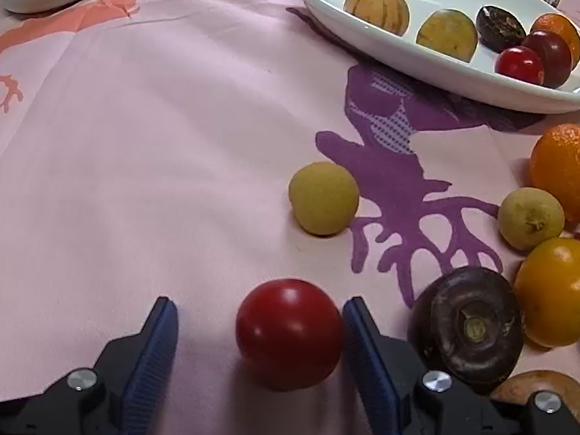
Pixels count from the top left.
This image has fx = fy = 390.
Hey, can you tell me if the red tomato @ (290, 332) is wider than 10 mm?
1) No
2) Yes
2
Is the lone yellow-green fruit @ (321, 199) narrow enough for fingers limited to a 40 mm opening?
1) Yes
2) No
1
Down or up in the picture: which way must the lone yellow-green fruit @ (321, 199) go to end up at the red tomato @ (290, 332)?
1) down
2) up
1
